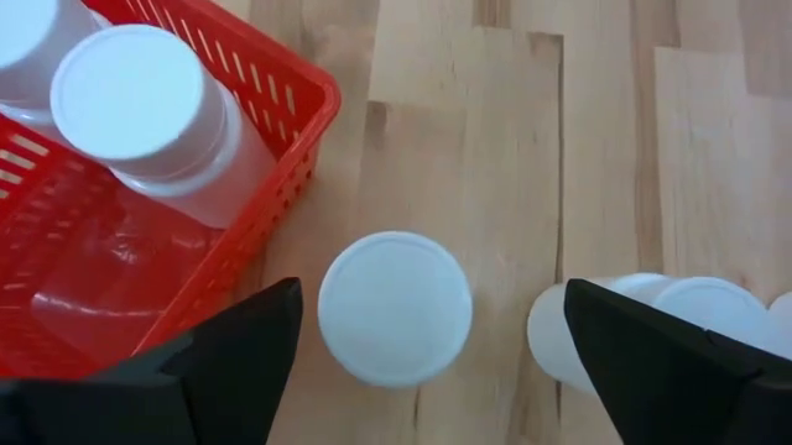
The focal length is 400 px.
Hit the red basket at 119,272 sideways toward the nearest side edge of the frame. Which way is that, left or right?
left
If someone named the wrong side of the bottle at 45,25 for the white cap at 394,292 from the camera's view, which side would the error say: left or right?
left
Quick one: tapping the white cap at 394,292 to move it farther from the bottle at 45,25. right or left side, as seen in the image?
left
